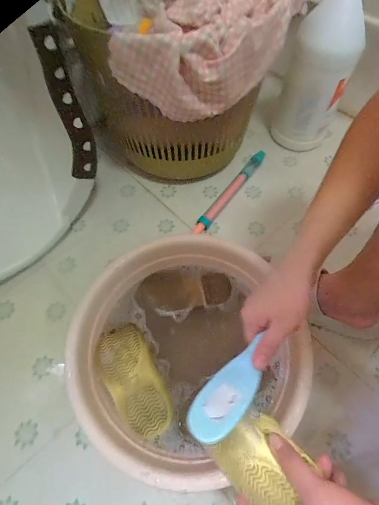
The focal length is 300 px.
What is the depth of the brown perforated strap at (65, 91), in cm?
51.5
